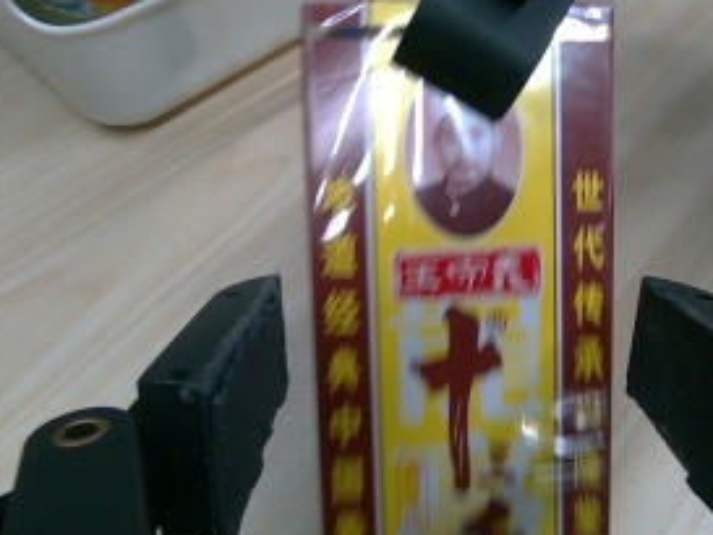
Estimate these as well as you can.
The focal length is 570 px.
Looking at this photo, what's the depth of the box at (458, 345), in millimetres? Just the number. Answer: 109
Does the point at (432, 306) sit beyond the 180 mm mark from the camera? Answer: no
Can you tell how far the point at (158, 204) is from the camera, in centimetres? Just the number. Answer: 21.6
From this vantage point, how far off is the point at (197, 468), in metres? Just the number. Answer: 0.066
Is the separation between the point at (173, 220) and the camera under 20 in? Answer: yes
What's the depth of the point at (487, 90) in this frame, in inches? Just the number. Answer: 4.0
